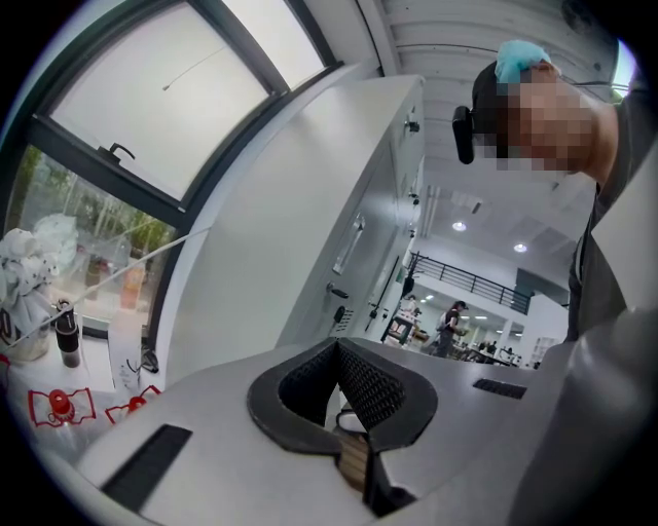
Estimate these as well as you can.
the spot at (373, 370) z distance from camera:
6.6 cm.
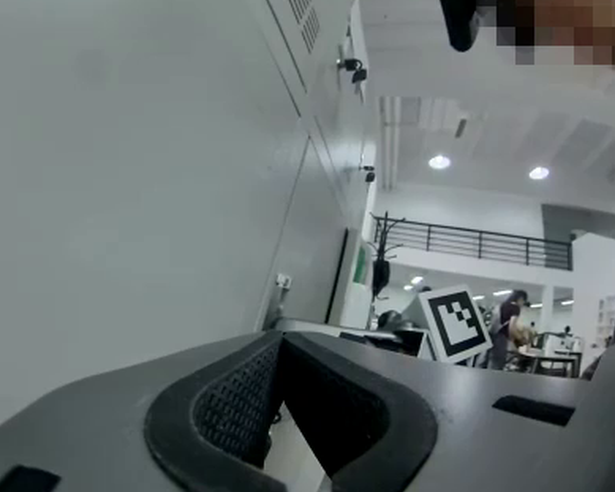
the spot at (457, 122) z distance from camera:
381.2 cm.
